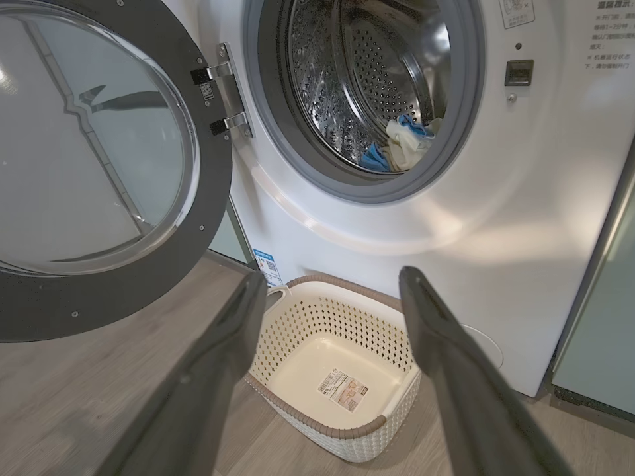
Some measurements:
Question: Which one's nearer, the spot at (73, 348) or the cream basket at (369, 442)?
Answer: The cream basket at (369, 442) is nearer.

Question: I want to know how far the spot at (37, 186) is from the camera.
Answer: I'd estimate 38.1 cm.

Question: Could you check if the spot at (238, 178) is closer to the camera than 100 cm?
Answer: yes

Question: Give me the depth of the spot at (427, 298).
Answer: Approximately 9.0 cm.

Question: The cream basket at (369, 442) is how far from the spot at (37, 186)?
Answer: roughly 49.4 cm

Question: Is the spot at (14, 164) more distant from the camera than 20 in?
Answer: no

